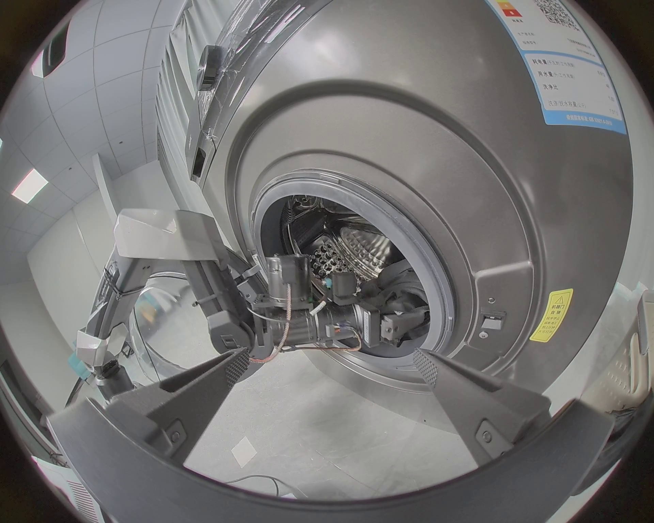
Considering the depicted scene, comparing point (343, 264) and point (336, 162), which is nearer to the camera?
point (336, 162)

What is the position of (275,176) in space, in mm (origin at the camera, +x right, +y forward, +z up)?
(-60, 184, 97)

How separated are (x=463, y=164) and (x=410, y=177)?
0.03m

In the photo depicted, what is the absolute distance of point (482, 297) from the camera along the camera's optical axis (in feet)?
0.36

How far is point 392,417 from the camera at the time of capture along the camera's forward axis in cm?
38.6

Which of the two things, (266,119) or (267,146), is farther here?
(267,146)

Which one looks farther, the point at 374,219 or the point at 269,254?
the point at 269,254

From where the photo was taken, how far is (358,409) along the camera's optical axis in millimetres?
445

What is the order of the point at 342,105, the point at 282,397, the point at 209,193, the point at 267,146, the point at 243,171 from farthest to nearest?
the point at 282,397 → the point at 209,193 → the point at 243,171 → the point at 267,146 → the point at 342,105

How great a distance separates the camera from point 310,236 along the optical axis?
21.38 inches

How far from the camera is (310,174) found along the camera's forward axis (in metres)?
0.15

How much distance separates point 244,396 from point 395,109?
3.012 feet

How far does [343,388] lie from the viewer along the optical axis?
526 mm

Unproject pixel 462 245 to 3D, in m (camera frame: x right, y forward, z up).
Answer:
(0.092, 0.104, 0.011)

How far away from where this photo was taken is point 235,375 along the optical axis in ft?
0.27

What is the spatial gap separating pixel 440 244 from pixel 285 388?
737 millimetres

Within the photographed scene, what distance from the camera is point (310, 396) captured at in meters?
0.54

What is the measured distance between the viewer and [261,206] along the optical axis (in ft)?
0.73

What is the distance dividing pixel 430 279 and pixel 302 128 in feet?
0.53

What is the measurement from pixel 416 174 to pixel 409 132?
0.03 meters

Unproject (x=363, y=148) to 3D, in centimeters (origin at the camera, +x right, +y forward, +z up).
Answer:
(2.5, 11.0, 7.9)

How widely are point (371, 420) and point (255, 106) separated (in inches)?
27.35

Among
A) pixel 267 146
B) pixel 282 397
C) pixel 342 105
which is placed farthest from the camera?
pixel 282 397
